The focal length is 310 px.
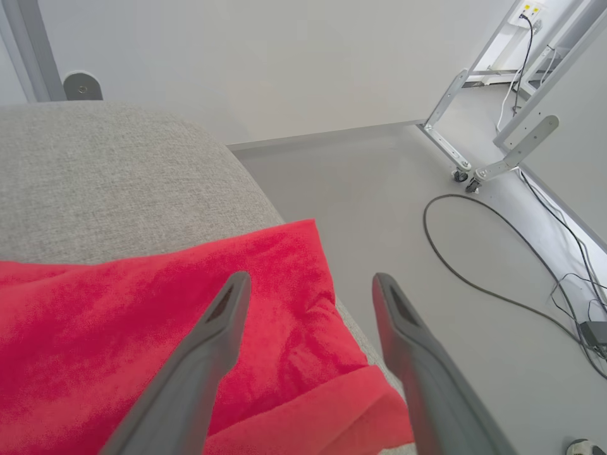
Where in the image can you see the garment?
(61,316)

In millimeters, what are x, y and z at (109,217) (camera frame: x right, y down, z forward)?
(-127, -7, 201)

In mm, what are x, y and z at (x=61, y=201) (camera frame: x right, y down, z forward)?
(-157, -16, 198)

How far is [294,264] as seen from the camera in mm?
203

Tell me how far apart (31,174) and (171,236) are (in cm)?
10.5

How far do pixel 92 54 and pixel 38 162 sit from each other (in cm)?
26.8

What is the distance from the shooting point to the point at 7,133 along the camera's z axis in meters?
0.217

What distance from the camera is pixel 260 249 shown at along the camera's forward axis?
0.664 ft

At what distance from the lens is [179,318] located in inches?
6.62

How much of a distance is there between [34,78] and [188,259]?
345 mm

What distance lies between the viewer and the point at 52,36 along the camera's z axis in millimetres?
349

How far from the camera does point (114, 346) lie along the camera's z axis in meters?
0.151

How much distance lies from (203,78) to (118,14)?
148 millimetres

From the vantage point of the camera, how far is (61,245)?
0.181 metres

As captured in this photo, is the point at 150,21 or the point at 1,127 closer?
the point at 1,127

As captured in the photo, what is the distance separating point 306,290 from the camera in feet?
0.658

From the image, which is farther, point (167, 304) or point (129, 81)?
point (129, 81)
